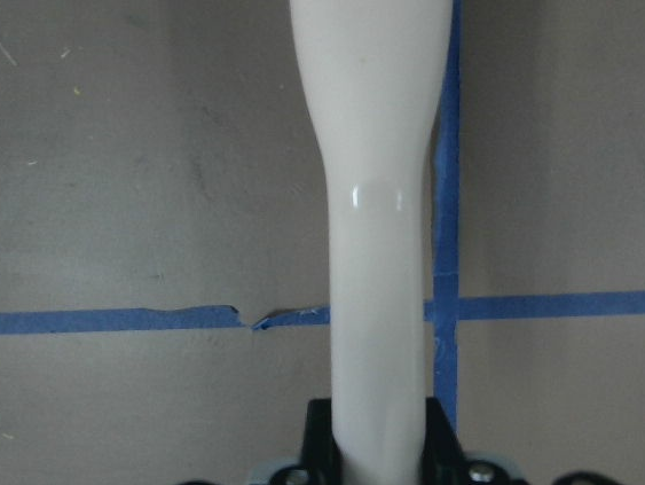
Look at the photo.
sensor-to-point at x=207, y=335 distance	0.22 m
sensor-to-point at x=628, y=240 distance	0.20 m
sensor-to-point at x=466, y=264 distance	0.20 m
sensor-to-point at x=454, y=438 distance	0.13 m
sensor-to-point at x=337, y=110 distance	0.12 m
